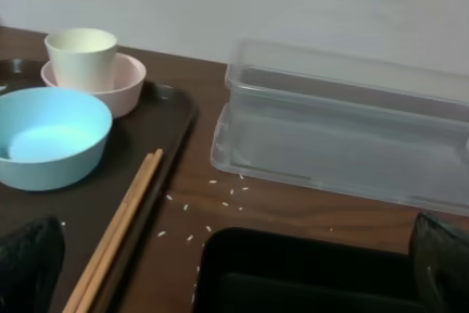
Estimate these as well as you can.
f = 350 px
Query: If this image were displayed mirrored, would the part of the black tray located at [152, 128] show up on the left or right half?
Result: right
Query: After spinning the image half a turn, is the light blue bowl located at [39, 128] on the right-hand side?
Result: yes
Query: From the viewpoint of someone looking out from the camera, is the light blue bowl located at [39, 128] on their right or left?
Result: left
